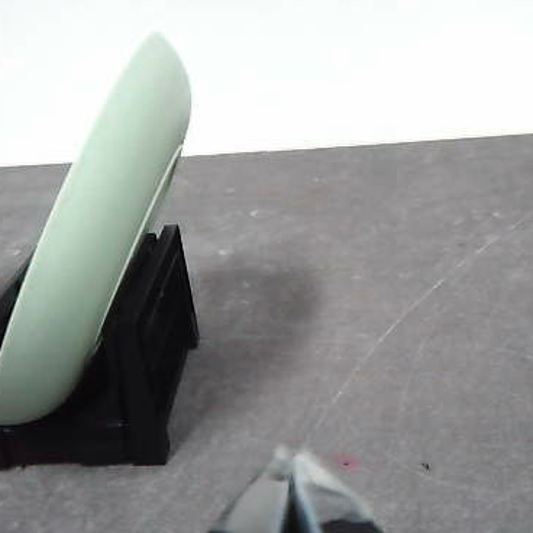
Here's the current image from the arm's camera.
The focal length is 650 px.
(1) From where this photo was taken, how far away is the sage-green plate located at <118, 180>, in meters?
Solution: 0.233
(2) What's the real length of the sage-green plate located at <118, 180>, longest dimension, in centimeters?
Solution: 16.8
